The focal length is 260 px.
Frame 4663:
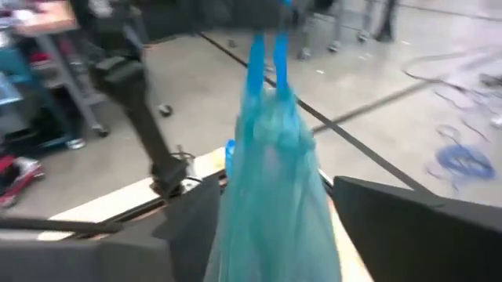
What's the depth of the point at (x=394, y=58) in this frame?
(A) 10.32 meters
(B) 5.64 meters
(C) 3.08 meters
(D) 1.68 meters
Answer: (C)
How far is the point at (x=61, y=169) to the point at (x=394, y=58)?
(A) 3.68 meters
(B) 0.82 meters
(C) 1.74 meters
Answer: (A)
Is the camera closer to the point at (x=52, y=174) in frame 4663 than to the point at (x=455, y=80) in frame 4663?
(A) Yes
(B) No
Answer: (A)
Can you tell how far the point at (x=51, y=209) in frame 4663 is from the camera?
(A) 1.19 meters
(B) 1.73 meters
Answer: (B)
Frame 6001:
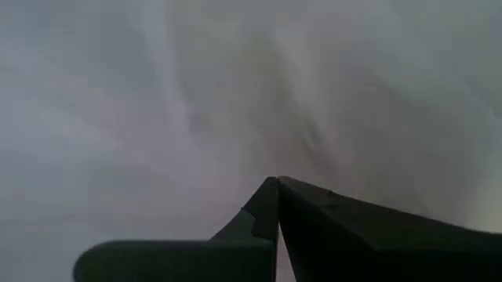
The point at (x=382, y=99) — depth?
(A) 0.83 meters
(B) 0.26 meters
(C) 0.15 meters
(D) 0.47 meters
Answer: (B)
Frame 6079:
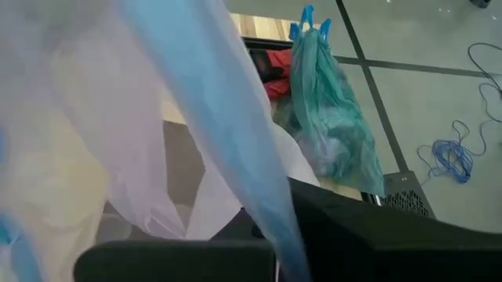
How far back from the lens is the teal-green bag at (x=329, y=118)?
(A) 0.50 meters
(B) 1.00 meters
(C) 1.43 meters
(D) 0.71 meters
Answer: (A)
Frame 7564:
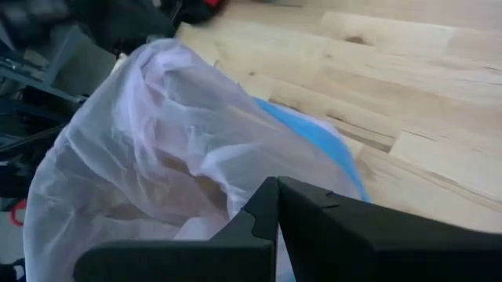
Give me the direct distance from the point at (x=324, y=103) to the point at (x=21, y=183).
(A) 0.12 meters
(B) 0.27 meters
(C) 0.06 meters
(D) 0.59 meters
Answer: (D)
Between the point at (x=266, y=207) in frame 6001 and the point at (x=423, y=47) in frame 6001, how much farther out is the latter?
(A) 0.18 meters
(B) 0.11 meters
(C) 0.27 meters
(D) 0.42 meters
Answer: (A)
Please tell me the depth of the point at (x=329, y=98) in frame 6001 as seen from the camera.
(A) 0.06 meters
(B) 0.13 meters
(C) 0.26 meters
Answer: (C)
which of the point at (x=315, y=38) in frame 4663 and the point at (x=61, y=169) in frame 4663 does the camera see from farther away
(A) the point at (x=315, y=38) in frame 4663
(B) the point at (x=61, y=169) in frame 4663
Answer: (A)
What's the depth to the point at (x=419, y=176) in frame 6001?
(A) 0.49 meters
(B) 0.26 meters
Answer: (B)
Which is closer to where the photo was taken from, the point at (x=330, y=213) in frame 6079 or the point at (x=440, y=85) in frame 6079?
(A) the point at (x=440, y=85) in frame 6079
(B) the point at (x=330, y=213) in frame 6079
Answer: (B)
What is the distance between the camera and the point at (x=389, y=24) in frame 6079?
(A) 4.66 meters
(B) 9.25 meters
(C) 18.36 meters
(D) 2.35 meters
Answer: (D)
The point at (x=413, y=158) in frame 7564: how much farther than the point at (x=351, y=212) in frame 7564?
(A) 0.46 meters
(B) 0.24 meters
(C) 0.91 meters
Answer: (B)
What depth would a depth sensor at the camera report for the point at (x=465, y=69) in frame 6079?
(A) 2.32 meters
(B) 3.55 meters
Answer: (A)
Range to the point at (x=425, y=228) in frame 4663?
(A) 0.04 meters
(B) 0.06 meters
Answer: (B)
